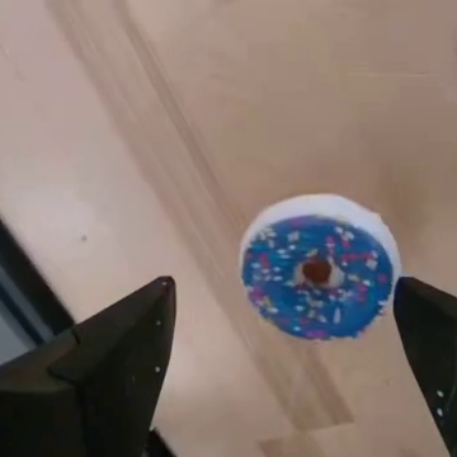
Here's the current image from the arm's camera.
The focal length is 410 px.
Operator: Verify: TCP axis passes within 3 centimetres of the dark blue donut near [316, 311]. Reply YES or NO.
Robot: YES
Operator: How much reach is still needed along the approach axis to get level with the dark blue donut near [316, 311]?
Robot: approximately 1.3 centimetres
